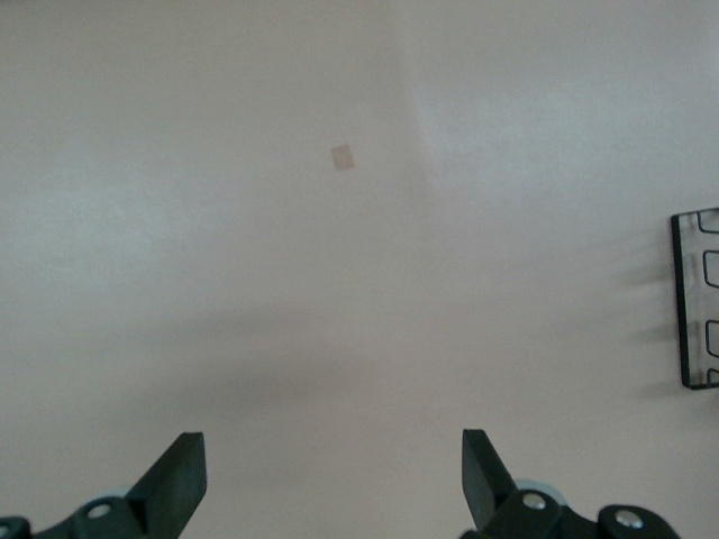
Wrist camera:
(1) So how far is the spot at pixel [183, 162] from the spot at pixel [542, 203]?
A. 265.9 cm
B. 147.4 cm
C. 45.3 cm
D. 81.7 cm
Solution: C. 45.3 cm
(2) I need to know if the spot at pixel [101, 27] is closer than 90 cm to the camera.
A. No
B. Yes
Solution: B. Yes
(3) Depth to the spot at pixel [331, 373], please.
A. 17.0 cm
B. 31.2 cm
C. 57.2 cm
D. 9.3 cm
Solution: C. 57.2 cm
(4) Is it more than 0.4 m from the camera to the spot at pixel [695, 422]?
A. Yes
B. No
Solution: A. Yes
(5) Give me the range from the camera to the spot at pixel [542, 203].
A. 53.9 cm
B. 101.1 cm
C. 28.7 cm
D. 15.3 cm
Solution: A. 53.9 cm
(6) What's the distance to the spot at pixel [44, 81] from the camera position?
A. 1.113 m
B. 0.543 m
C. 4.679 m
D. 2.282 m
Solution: B. 0.543 m
